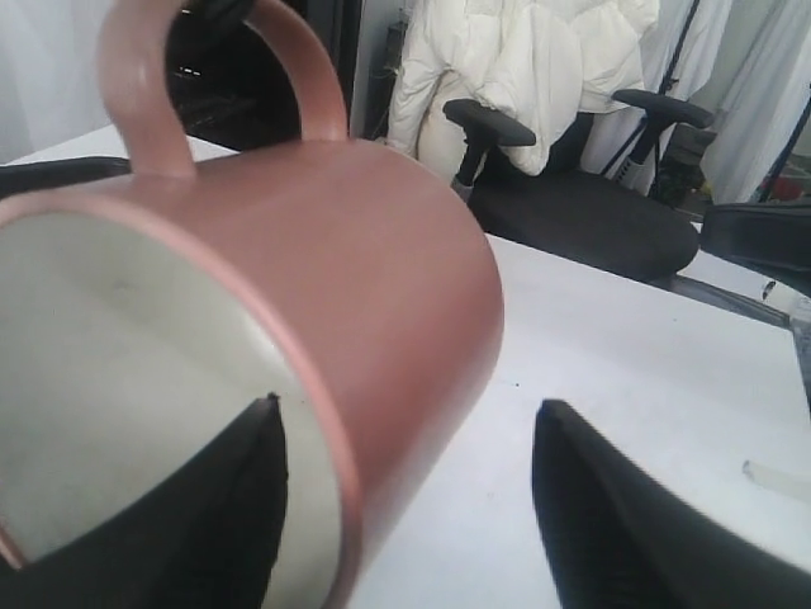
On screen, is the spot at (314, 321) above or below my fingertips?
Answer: above
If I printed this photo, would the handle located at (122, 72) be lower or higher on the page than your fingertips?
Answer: higher
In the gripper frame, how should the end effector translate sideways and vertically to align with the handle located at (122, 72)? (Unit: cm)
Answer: left: 5.2 centimeters / up: 6.6 centimeters
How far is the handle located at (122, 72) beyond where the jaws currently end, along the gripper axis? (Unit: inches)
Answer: approximately 0.7 inches
